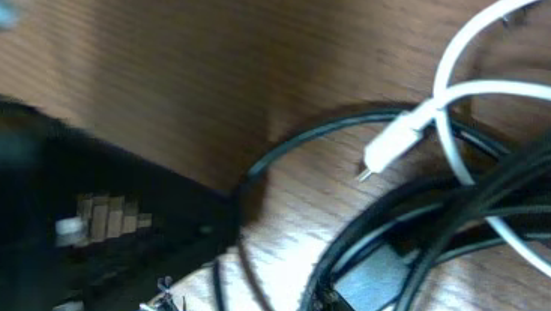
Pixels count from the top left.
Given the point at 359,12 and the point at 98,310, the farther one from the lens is the point at 359,12.
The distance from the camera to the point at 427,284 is 14.6 cm.
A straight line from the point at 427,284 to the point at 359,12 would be 8.5 cm long.
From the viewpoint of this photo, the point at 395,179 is 15.0 cm away.
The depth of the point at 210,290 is 17.4 cm.
